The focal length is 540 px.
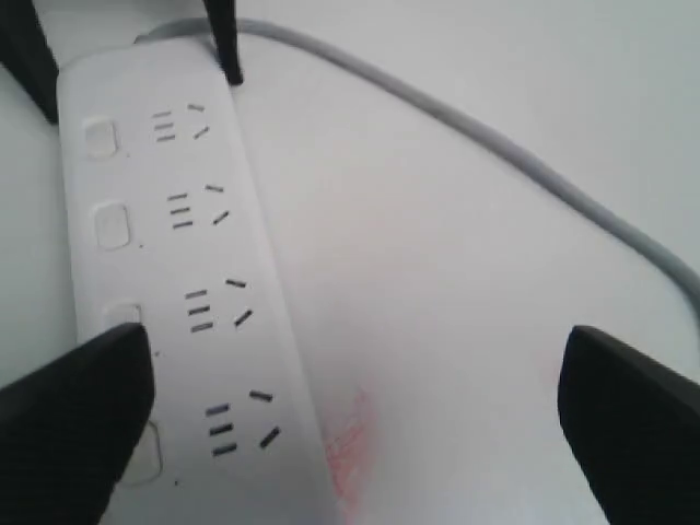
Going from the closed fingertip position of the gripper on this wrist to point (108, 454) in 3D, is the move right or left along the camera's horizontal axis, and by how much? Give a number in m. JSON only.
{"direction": "left", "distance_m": 0.047}

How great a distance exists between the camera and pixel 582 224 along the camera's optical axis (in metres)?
0.245

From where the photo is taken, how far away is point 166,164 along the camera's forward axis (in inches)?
8.58

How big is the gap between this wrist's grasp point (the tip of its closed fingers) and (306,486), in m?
0.068

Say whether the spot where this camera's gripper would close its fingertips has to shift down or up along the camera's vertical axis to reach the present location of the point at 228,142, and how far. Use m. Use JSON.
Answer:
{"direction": "up", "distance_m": 0.073}

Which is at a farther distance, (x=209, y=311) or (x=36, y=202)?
(x=36, y=202)

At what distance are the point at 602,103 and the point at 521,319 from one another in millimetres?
127

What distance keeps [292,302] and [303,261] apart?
19 millimetres

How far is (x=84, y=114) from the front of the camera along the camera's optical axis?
22.7 centimetres

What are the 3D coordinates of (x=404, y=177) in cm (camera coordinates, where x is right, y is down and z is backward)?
(2.6, -2.7, -25.2)

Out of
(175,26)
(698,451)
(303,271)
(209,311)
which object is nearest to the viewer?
(698,451)

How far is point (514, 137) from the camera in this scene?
0.867ft

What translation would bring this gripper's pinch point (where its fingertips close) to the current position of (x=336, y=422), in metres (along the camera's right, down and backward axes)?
(-0.006, 0.036, -0.082)

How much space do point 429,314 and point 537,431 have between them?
0.059 meters

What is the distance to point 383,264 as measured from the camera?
0.763 feet

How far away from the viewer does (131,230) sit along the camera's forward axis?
0.672 ft

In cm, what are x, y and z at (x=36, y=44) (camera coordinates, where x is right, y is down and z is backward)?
(-12.9, -7.9, -22.5)

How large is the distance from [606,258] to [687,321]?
0.040 m

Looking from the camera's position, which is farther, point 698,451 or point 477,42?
point 477,42

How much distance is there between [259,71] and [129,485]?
19.4cm

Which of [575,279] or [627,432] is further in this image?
[575,279]

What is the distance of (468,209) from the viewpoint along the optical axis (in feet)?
0.808

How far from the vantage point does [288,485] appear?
16.9 cm

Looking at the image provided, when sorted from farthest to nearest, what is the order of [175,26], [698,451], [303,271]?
[175,26] > [303,271] > [698,451]

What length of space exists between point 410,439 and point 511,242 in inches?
3.76

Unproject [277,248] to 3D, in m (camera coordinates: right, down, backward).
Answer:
(-0.031, 0.006, -0.233)

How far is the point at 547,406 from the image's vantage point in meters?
0.210
